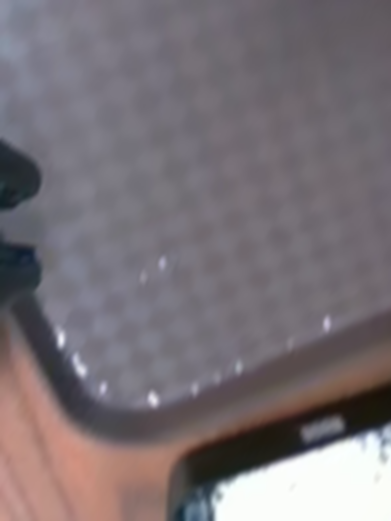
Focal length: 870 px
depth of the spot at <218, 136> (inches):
15.9
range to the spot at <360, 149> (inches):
16.5
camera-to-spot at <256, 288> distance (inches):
17.4
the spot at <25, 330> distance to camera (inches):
16.9
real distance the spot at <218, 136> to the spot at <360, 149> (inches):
2.8
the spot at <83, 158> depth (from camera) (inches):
15.7
